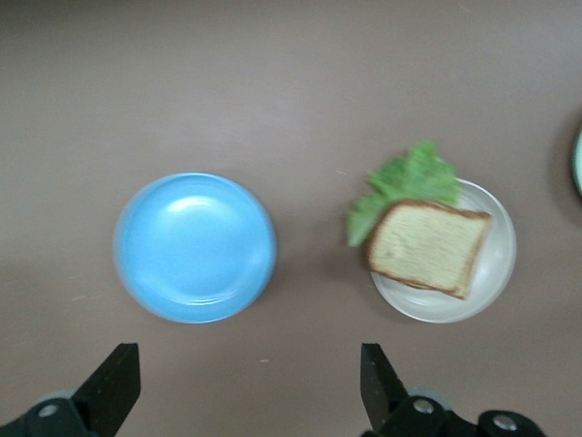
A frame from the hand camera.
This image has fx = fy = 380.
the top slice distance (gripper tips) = 14.8 inches
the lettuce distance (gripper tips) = 14.9 inches
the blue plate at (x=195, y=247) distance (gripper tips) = 13.8 inches
